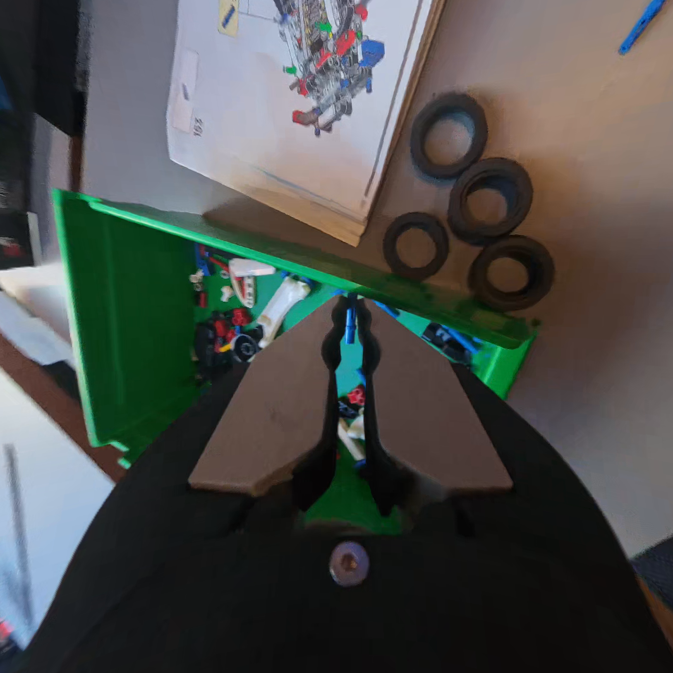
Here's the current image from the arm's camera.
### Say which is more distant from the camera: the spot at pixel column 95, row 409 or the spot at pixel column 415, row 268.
the spot at pixel column 95, row 409

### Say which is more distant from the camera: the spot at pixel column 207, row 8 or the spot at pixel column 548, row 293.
the spot at pixel column 207, row 8

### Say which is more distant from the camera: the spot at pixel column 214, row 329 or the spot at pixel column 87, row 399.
the spot at pixel column 214, row 329

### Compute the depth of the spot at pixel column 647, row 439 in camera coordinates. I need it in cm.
approx. 19.7 cm

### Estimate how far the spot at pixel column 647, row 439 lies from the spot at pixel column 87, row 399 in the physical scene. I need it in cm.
approx. 39.7 cm

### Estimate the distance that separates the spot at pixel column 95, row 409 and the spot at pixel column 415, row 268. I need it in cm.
approx. 27.5 cm

